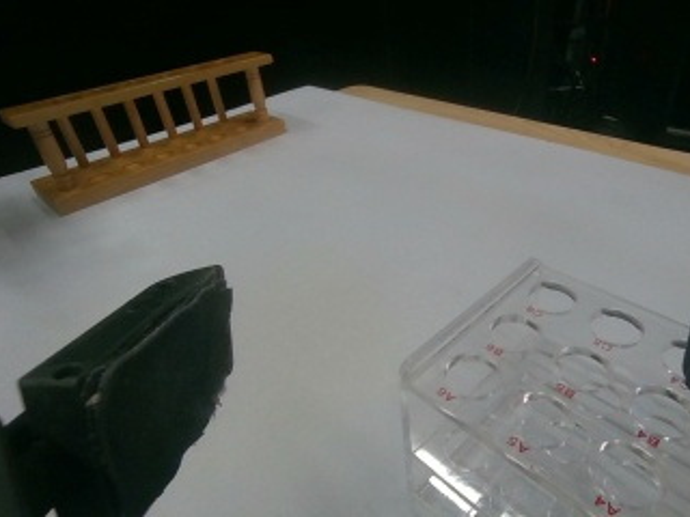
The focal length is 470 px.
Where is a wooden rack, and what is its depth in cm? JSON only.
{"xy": [85, 182], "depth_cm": 41.8}
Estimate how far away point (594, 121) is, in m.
2.060
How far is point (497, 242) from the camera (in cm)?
32.9
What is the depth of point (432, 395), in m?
0.137
